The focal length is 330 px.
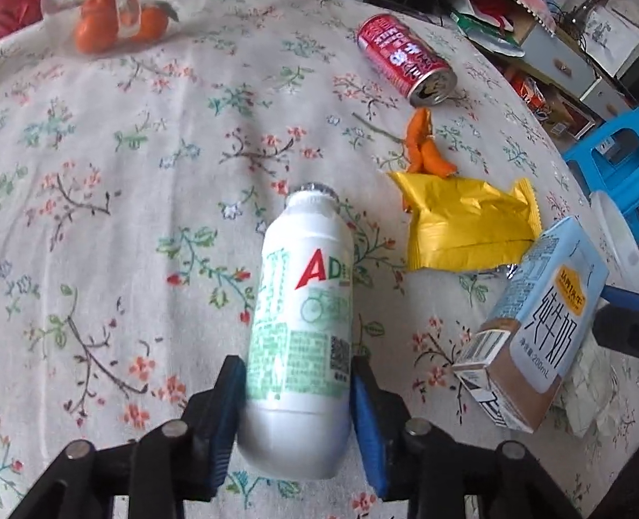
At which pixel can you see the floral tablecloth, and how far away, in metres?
[92, 213], 0.132 metres

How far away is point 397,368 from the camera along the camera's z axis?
0.145 metres

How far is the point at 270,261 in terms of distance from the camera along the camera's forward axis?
0.119 meters

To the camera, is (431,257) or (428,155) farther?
(428,155)

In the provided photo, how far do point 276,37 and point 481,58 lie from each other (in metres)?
0.306

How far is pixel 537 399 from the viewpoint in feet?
0.382

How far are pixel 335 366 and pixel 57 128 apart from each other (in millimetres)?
212

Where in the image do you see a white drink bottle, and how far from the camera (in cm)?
(304, 321), 10.1 cm

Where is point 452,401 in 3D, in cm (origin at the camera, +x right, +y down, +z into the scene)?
(6.7, 6.9, 14.4)

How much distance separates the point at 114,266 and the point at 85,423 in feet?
0.228

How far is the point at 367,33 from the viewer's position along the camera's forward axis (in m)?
0.232

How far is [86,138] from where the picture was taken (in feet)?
0.491

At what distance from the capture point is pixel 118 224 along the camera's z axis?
0.440 ft

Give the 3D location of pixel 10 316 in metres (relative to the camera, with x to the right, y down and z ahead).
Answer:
(-0.141, 0.023, 0.100)

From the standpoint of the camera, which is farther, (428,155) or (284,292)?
(428,155)

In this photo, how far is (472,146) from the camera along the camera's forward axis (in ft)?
0.798

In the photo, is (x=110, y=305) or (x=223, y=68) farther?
(x=223, y=68)

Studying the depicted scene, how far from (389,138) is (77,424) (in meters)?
0.240

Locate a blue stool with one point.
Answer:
(629,166)

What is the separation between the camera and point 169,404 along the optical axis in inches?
4.28
